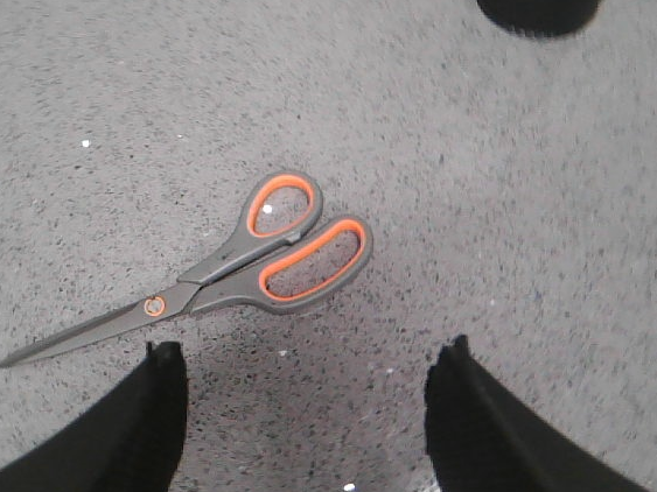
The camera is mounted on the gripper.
the spot at pixel (417,456) camera depth:
28.2 cm
camera range to the spot at pixel (655,56):
37.4 cm
the spot at pixel (274,140) depth value:
34.3 cm
distance from camera to the spot at pixel (414,273):
31.6 cm
the spot at pixel (617,322) camera distance:
30.9 cm
